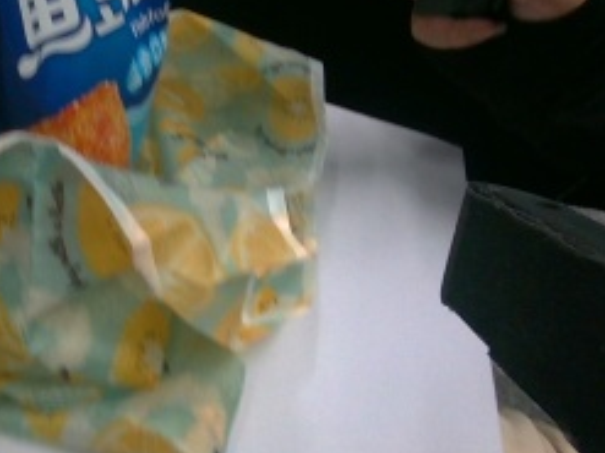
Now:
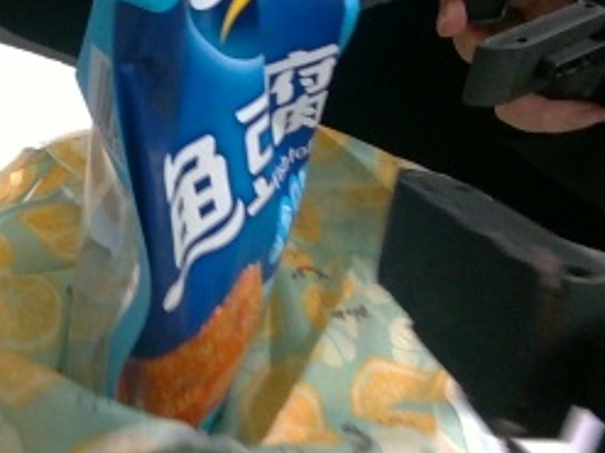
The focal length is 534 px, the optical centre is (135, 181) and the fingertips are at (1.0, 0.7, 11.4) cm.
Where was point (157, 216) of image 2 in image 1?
out of view
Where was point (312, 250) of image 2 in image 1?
[195, 126]
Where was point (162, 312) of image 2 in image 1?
[17, 75]
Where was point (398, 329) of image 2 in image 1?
[254, 173]
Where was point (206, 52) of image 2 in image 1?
out of view
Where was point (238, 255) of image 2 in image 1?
[92, 66]
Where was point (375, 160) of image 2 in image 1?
[238, 41]
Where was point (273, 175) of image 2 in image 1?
[121, 11]
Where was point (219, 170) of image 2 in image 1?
out of view
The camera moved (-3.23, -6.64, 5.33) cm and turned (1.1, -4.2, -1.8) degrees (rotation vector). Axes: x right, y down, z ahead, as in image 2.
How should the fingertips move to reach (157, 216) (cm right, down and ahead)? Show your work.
In image 1: out of view, so can't triangulate
Depth by eye ≈ 12.3 cm
Right of the camera = (x - centre x) · depth / focal length = (157 - 135) · 12.3 / 534 = 0.5 cm
Down from the camera = (y - centre y) · depth / focal length = (216 - 181) · 12.3 / 534 = 0.8 cm
From the fingertips = (right, down, depth) - fingertips = (0.5, 0.8, 12.3) - (1.0, 0.7, 11.4) = (-0.5, 0.1, 0.9) cm
Between the fingers? maybe
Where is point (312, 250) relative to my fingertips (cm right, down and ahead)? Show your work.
In image 1: (195, 126)
Lens distortion: small
Corrected for the turn = (195, 126) rotated by (-1.1, 4.2, 1.8) degrees = (236, 138)
Shift in y = 138 - 250 = -112 px
Pixels from centre = 138 - 181 = -43 px
Depth = (focal length · move down - pixels from centre · move ahead) / shift = (534 · (-6.64) - (-43) · 5.33) / (-112) = (-3545.76 - (-229.19)) / (-112) = -3316.57 / (-112) = 29.6 cm
Right of the camera = (x - centre x) · depth / focal length = (312 - 135) · 29.6 / 534 = 9.8 cm
Down from the camera = (y - centre y) · depth / focal length = (250 - 181) · 29.6 / 534 = 3.8 cm
From the fingertips = (right, down, depth) - fingertips = (9.8, 3.8, 29.6) - (1.0, 0.7, 11.4) = (8.8, 3.1, 18.2) cm
Between the fingers? no
